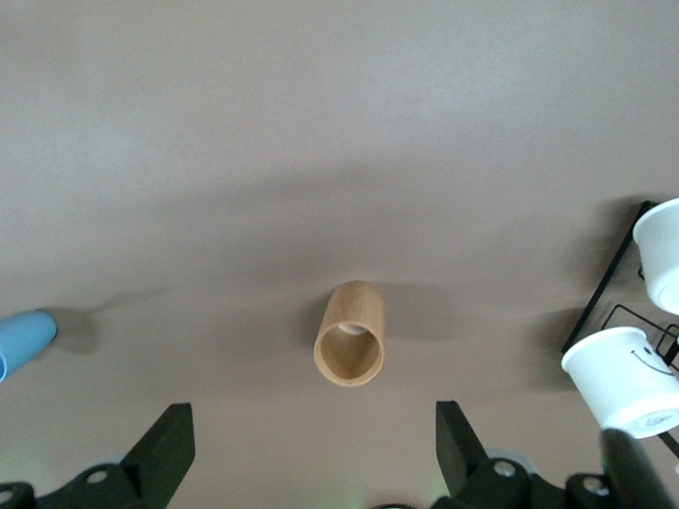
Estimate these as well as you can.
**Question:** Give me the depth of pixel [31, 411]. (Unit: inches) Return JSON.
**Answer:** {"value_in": 27.3}

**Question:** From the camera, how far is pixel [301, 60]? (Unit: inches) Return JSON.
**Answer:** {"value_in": 19.1}

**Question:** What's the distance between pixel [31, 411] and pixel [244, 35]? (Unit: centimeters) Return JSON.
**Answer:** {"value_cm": 70.3}

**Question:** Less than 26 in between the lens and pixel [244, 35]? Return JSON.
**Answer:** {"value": true}

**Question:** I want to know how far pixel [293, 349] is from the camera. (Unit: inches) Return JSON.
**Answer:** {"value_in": 23.9}

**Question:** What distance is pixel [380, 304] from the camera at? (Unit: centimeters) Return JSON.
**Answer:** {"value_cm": 53.2}

